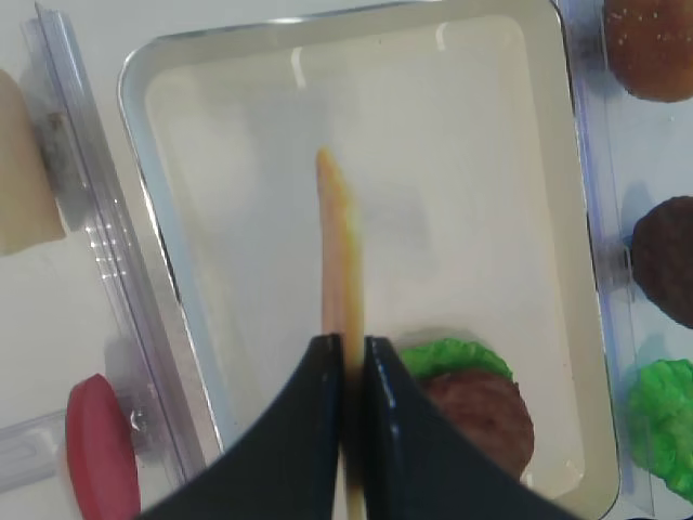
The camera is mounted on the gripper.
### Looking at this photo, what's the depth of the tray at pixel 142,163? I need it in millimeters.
284

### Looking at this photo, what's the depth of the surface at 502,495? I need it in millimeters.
62

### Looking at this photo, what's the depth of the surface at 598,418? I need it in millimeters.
374

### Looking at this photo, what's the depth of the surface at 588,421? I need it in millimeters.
380

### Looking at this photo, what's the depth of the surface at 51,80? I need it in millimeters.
268

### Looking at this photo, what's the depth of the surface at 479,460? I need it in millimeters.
71

